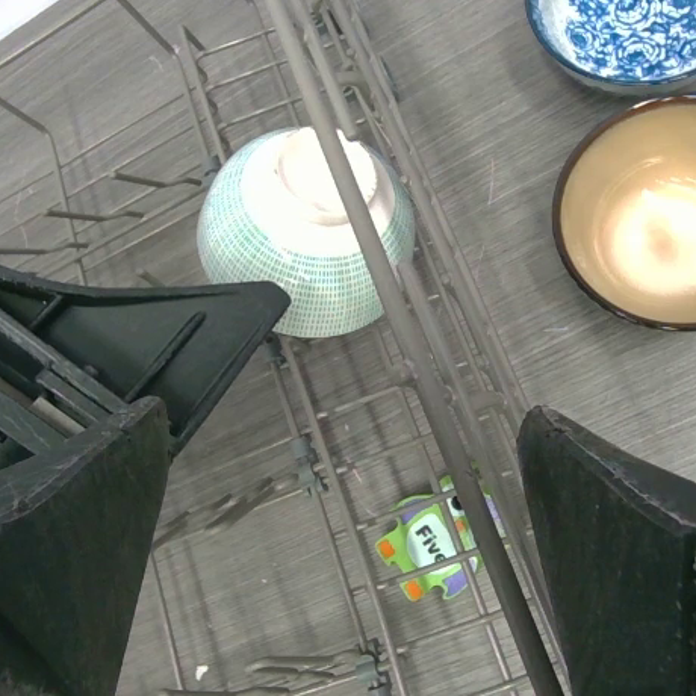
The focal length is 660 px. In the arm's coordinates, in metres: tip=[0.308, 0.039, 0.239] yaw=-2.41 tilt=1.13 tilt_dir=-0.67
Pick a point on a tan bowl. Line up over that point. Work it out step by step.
Tan bowl: at (690, 192)
Spot straight below the gripper: (487, 461)
Error right in the image ≈ 0.113 m
Error up in the image ≈ 0.130 m
Image right, in the arm's axes = (cos(yaw), sin(yaw)) = (cos(-2.41), sin(-2.41)) = (-0.744, -0.668)
Image up, in the arm's axes = (-sin(yaw), cos(yaw)) = (0.668, -0.744)
Move = error right × image right + error up × image up = 0.113 × (-0.744, -0.668) + 0.130 × (0.668, -0.744) = (0.003, -0.172) m
Goal = tip + move = (0.308, 0.039) + (0.003, -0.172) = (0.311, -0.133) m
Distance to move = √(0.003² + (-0.172)²) = 0.172 m
Lined up already (within 0.02 m)? 0.172 ≥ 0.02, so no
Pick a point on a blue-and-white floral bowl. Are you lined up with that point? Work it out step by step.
Blue-and-white floral bowl: at (637, 29)
Spot straight below the gripper: (487, 461)
Error right in the image ≈ 0.098 m
Error up in the image ≈ 0.232 m
Image right, in the arm's axes = (cos(yaw), sin(yaw)) = (cos(-2.41), sin(-2.41)) = (-0.744, -0.668)
Image up, in the arm's axes = (-sin(yaw), cos(yaw)) = (0.668, -0.744)
Move = error right × image right + error up × image up = 0.098 × (-0.744, -0.668) + 0.232 × (0.668, -0.744) = (0.082, -0.238) m
Goal = tip + move = (0.308, 0.039) + (0.082, -0.238) = (0.390, -0.199) m
Distance to move = √(0.082² + (-0.238)²) = 0.252 m
Lined up (within 0.02 m)? 0.252 ≥ 0.02, so no
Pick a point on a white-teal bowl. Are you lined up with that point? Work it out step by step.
White-teal bowl: at (276, 235)
Spot straight below the gripper: (487, 461)
Error right in the image ≈ -0.070 m
Error up in the image ≈ 0.095 m
Image right, in the arm's axes = (cos(yaw), sin(yaw)) = (cos(-2.41), sin(-2.41)) = (-0.744, -0.668)
Image up, in the arm's axes = (-sin(yaw), cos(yaw)) = (0.668, -0.744)
Move = error right × image right + error up × image up = -0.070 × (-0.744, -0.668) + 0.095 × (0.668, -0.744) = (0.116, -0.024) m
Goal = tip + move = (0.308, 0.039) + (0.116, -0.024) = (0.424, 0.015) m
Distance to move = √(0.116² + (-0.024)²) = 0.118 m
Lined up (within 0.02 m)? 0.118 ≥ 0.02, so no
